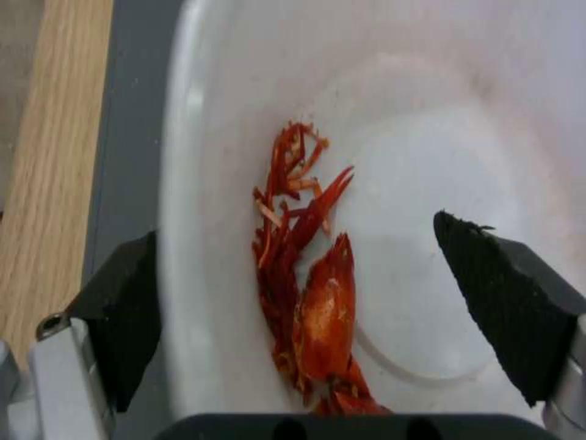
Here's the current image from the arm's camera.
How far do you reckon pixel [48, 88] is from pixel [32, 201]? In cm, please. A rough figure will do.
Approximately 5 cm
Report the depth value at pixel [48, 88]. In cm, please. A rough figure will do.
Approximately 16 cm
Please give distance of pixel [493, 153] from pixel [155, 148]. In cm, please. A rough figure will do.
Approximately 20 cm
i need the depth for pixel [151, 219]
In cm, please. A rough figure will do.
Approximately 15 cm
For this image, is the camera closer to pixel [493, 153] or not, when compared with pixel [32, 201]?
No
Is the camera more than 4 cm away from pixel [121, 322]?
Yes
